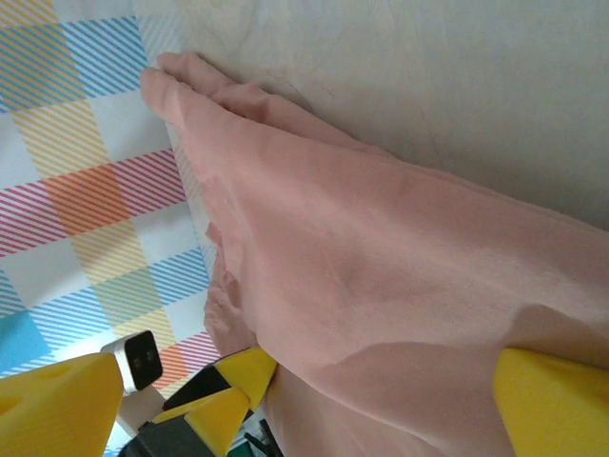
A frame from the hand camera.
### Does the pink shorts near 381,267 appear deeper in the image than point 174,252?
No

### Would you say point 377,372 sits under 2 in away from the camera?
No

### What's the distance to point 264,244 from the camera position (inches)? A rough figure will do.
Roughly 7 in

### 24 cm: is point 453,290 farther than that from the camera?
No

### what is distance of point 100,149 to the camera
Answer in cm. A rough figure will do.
Roughly 51 cm

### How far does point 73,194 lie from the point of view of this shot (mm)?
Roughly 515 mm

